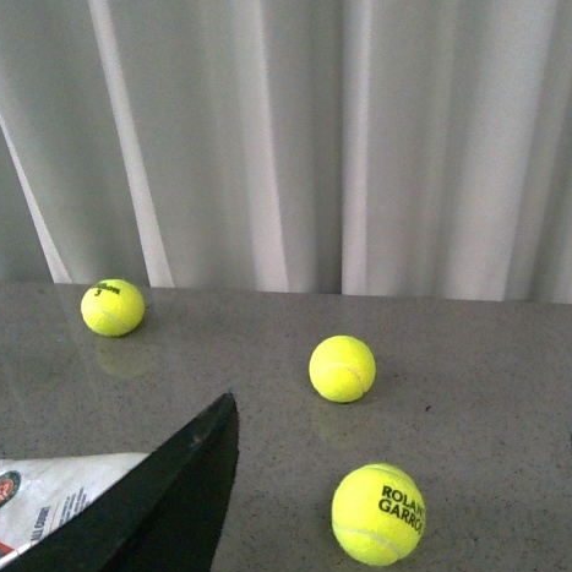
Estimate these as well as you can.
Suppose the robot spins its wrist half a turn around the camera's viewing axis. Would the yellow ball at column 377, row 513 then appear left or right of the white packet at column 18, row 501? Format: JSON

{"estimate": "left"}

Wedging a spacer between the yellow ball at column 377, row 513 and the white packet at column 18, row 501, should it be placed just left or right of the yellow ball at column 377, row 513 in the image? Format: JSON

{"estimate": "left"}

